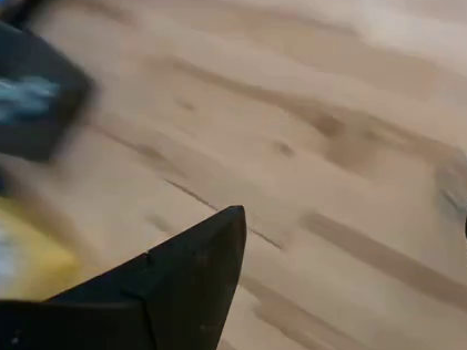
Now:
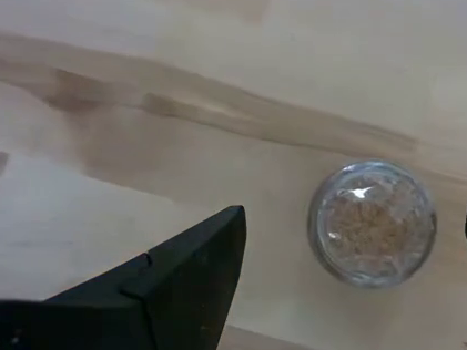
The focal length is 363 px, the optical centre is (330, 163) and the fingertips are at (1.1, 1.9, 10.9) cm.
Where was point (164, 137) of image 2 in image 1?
[374, 152]
